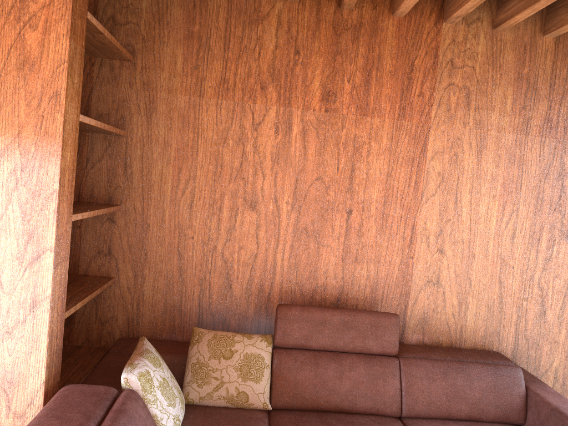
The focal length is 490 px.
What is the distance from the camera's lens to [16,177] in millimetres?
1690

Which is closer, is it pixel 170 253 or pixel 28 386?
pixel 28 386

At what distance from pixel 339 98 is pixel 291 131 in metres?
0.31

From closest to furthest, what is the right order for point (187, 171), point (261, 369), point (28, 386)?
point (28, 386)
point (261, 369)
point (187, 171)

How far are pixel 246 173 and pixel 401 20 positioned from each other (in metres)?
1.14

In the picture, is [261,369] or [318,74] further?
[318,74]

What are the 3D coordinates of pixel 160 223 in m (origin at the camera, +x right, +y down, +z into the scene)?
(-0.69, 0.04, 2.57)

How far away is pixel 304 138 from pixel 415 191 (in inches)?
26.1

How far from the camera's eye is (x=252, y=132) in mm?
2573

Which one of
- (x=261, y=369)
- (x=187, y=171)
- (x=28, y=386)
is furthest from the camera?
(x=187, y=171)

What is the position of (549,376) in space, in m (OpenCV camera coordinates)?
(1.47, 0.92, 2.81)

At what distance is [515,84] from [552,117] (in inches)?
10.9

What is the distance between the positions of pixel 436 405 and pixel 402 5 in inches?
77.1

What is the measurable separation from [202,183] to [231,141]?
27 cm

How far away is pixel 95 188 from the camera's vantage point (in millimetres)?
2531

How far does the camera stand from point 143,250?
8.44ft

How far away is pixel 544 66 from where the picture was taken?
2669 mm

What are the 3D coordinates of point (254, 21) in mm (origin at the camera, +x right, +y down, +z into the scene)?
(-194, -999, 2532)

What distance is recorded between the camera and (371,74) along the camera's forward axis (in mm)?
2598

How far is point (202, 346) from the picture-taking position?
233 cm

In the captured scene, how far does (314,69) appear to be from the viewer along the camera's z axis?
257cm

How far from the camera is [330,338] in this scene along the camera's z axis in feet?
7.99
